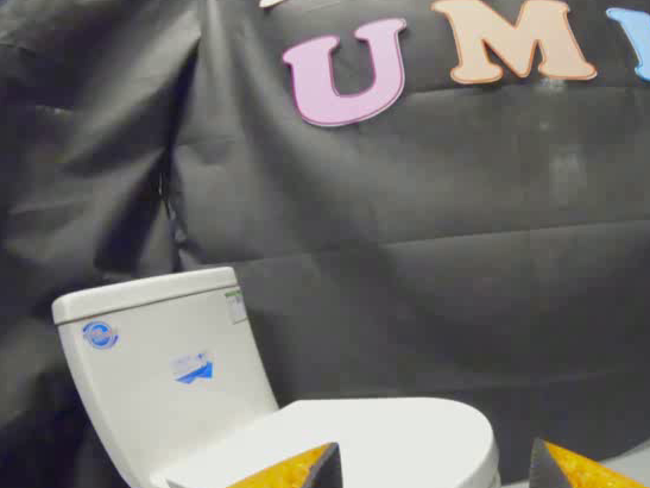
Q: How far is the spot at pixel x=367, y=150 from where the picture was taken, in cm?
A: Somewhere near 80.3 centimetres.
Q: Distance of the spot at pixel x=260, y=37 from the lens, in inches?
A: It's about 36.1 inches away.
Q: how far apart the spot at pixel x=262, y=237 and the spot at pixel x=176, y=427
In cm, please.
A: ~50.2 centimetres
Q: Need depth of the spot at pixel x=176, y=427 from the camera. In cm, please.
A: Close to 49.8 centimetres.
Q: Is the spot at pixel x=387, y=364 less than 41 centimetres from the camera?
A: No
